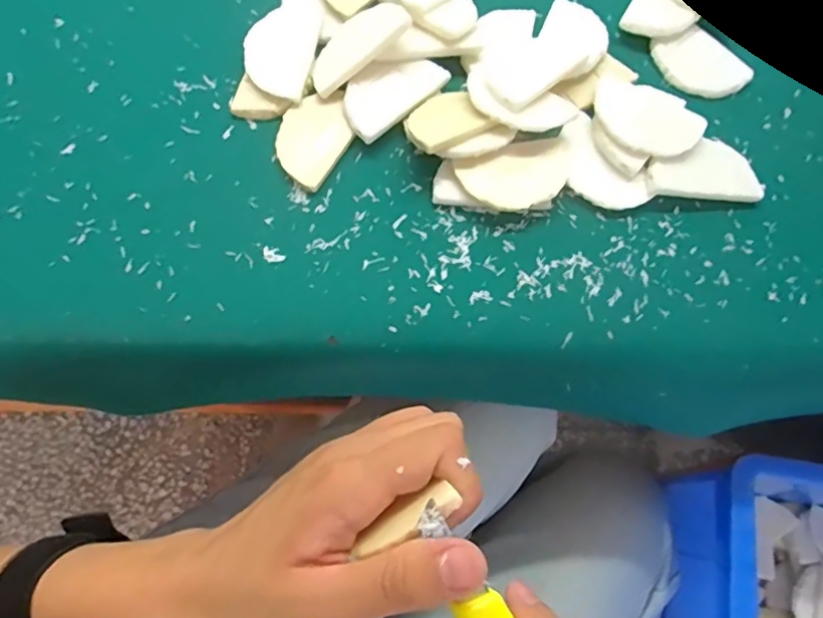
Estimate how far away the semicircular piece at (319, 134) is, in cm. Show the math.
Opposite edges: (342, 91), (285, 172)
Real size ≈ 6.1 cm
Size in the image = √((342 − 285)² + (172 − 91)²) = 99 px
Focal length ≈ 580 px
Depth = focal length × real size / size in the image = 580 × 6.1 / 99 = 35.7 cm
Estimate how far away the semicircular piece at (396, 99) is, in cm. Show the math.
Opposite edges: (354, 133), (441, 66)
Real size ≈ 6.8 cm
Size in the image = √((441 − 354)² + (133 − 66)²) = 110 px
Depth = focal length × real size / size in the image = 580 × 6.8 / 110 = 35.9 cm
